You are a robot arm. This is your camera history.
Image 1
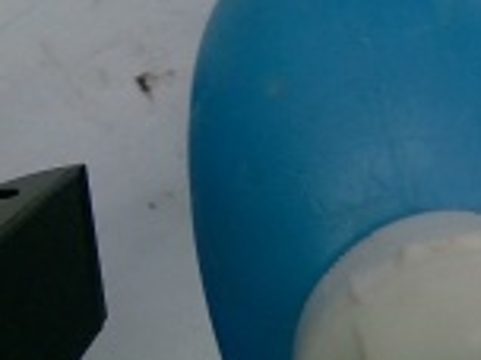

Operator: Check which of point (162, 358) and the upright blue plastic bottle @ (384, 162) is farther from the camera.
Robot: point (162, 358)
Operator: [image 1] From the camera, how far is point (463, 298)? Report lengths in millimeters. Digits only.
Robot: 54
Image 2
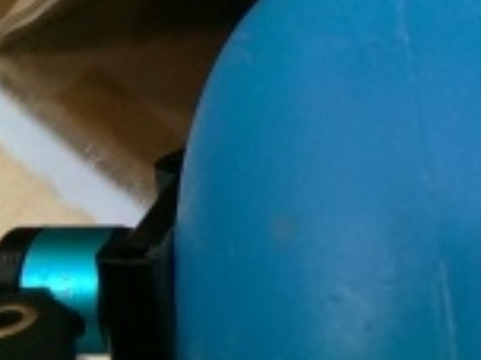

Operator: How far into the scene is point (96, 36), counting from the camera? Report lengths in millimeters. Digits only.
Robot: 168
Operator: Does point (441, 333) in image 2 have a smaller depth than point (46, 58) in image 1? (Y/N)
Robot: Y
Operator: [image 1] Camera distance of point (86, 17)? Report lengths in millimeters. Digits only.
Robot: 239
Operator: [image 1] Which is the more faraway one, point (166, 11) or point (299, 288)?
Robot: point (166, 11)
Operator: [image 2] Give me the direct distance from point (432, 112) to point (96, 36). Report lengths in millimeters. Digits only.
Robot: 112
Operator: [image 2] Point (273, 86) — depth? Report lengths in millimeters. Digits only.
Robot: 82
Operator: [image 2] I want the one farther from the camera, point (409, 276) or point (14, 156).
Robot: point (14, 156)
